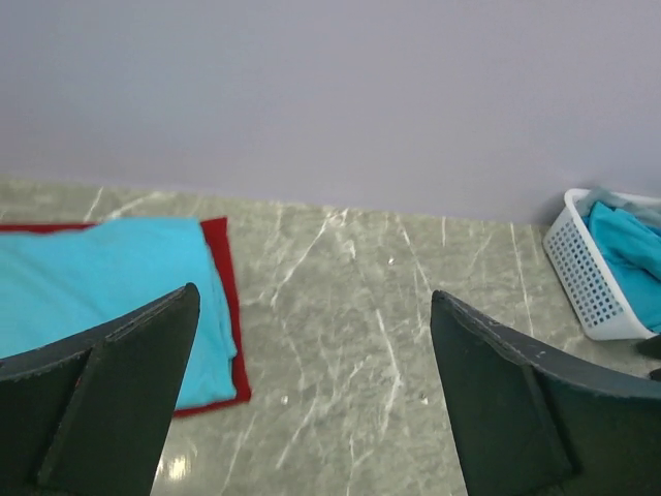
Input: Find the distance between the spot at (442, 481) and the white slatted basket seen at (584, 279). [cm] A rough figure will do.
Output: Approx. 39 cm.
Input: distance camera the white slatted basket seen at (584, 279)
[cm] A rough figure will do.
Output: Approx. 63 cm.
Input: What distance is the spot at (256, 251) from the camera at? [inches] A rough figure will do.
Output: Approx. 21 in.
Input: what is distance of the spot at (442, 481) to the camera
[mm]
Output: Approx. 452 mm.
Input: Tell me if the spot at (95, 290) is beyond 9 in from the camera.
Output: Yes.
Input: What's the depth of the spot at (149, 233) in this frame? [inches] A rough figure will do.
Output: Approx. 17 in.
